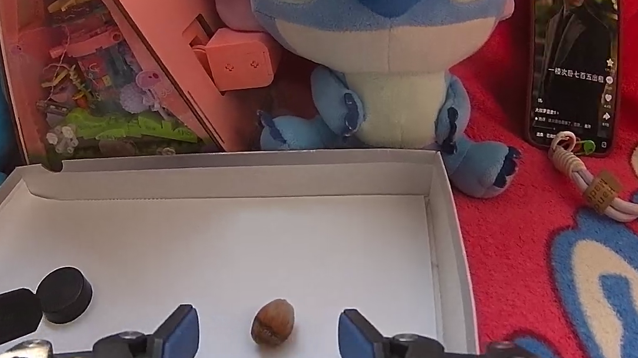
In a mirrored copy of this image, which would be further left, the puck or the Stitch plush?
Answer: The Stitch plush.
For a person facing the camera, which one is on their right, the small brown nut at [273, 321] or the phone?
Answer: The small brown nut.
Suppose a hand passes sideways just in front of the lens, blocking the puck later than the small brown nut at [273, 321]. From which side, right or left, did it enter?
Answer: Right.
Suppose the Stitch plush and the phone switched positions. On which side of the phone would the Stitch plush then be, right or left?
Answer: Right.
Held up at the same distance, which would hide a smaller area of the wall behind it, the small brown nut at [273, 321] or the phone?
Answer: The small brown nut.
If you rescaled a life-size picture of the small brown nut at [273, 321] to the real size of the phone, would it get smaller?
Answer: No.
